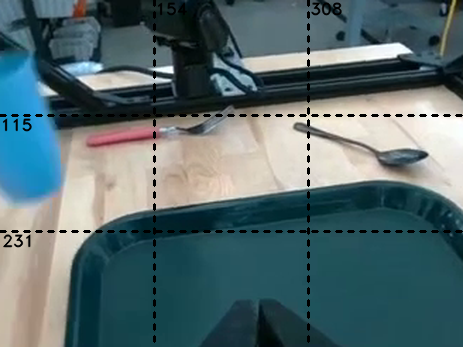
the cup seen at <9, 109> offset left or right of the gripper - 15.5 cm to the left
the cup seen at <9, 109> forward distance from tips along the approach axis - 24.2 cm
